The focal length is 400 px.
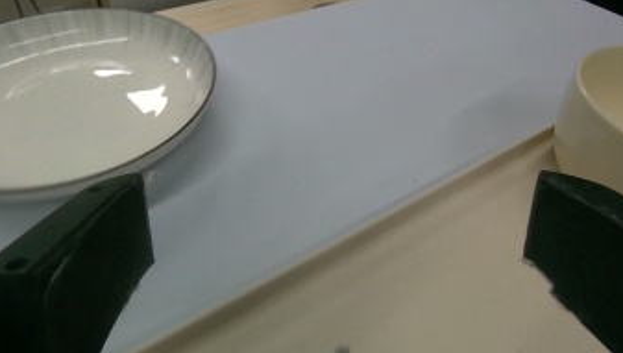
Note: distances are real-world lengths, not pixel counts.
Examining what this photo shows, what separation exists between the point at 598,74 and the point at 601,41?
193 mm

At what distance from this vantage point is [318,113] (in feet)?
0.89

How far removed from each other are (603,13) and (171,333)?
0.52 m

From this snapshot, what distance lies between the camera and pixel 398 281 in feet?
0.63

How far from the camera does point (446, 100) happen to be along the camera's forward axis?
29.8 centimetres

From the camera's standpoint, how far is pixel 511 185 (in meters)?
0.24

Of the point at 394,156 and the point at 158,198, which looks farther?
the point at 394,156

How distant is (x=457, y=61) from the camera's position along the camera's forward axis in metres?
0.34

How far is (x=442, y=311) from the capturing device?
7.25 inches

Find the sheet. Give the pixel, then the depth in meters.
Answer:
(368, 115), 0.277 meters

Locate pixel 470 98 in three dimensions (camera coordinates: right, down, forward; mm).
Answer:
(119, -58, 302)

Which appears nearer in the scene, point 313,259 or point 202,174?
point 313,259

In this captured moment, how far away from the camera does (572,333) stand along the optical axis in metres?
0.18

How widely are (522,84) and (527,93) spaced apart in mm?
13

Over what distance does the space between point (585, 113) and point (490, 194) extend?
0.06 meters

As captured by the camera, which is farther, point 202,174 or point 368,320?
point 202,174

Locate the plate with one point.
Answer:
(45,100)

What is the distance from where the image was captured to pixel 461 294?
19.1cm

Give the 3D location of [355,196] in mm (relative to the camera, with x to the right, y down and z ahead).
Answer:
(25, 11, 227)
